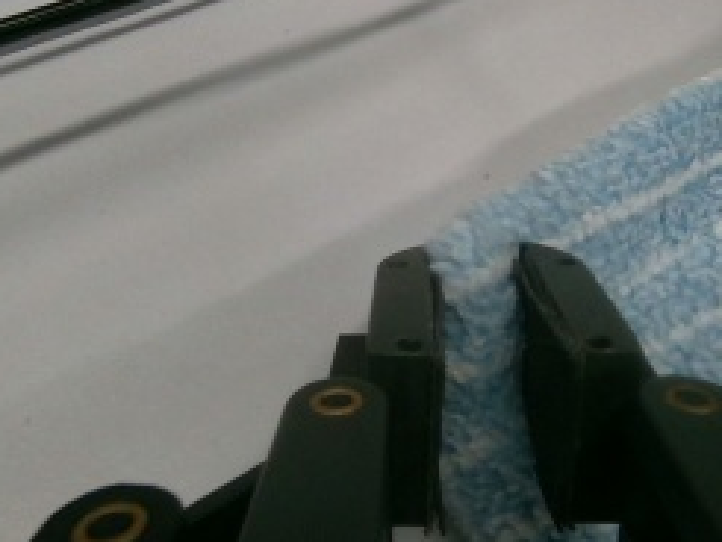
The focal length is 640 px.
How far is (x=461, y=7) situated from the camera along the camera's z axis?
14.8cm

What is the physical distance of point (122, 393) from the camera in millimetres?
105

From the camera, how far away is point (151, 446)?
4.02 inches

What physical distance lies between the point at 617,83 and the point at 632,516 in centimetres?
10.9

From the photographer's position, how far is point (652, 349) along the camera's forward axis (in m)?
0.090

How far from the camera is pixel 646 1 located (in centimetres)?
15.8

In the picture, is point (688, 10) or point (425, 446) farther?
point (688, 10)

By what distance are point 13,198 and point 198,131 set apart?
0.112 ft

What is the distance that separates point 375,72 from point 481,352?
74 mm

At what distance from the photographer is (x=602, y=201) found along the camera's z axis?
0.097 metres

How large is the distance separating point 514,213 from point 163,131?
0.070m

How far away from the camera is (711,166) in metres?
0.100

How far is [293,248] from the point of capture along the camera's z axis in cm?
11.8

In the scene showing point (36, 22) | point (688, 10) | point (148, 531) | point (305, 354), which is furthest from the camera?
point (688, 10)

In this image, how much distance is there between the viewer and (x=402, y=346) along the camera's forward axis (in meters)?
0.075

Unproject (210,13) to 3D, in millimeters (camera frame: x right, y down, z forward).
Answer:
(-32, -55, 138)

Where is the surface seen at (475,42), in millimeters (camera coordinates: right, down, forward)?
(27, -52, 144)

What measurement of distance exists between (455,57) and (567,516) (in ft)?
0.339

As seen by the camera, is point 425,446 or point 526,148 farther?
point 526,148

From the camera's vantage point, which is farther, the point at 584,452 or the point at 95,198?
the point at 95,198

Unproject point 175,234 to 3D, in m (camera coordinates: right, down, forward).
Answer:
(-0.033, -0.007, 0.117)

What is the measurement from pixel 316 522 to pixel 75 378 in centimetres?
6.7

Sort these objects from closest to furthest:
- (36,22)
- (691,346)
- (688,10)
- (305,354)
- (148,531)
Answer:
(148,531), (691,346), (305,354), (36,22), (688,10)
